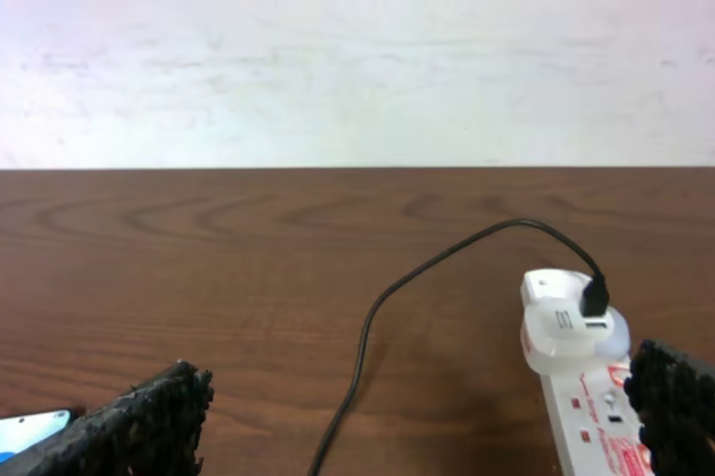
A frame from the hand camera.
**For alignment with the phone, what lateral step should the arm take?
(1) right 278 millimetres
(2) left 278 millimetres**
2

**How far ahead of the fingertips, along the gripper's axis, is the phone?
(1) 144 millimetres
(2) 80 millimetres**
1

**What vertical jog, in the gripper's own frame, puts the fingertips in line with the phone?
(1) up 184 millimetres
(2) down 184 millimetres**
2

